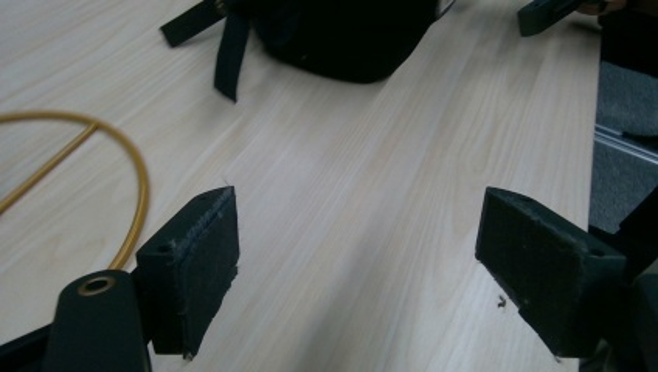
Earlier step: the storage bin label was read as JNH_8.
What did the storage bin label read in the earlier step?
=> JNH_8
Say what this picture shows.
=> A gripper's two dark jaws are held open over a pale wood-grain tabletop, with a black object with straps near the top.
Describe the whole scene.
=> Two dark, worn gripper jaws reach in from the lower corners over a pale wood-grain table. A yellowish-brown cable or tube curves across the left side, and a black object with straps lies at the top. Past the table's right edge, a dark grey floor is visible.
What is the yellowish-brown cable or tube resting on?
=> The light wood-grain table
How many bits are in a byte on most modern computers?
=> Eight
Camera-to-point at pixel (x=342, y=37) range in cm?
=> approximately 24.4 cm
